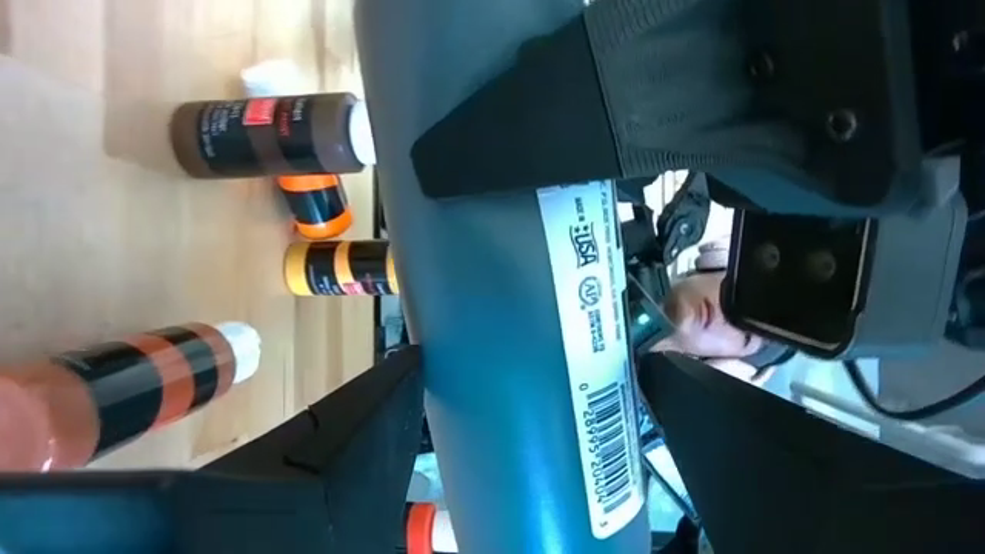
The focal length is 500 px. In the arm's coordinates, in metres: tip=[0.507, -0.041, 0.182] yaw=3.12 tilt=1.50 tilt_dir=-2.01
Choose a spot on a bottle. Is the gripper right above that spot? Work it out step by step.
Bottle: at (86, 399)
Where the gripper would land: (21, 419)
Offset right in the image ≈ 0.011 m
Offset up in the image ≈ 0.013 m
Image right, in the arm's axes = (cos(yaw), sin(yaw)) = (cos(3.12), sin(3.12)) = (-1.000, 0.022)
Image up, in the arm's axes = (-sin(yaw), cos(yaw)) = (-0.022, -1.000)
Move = offset right × image right + offset up × image up = 0.011 × (-1.000, 0.022) + 0.013 × (-0.022, -1.000) = (-0.011, -0.013) m
New position = tip + move = (0.507, -0.041) + (-0.011, -0.013) = (0.496, -0.054) m
Distance to move = √((-0.011)² + (-0.013)²) = 0.017 m
Lined up (within 0.02 m)? 0.017 < 0.02, so yes
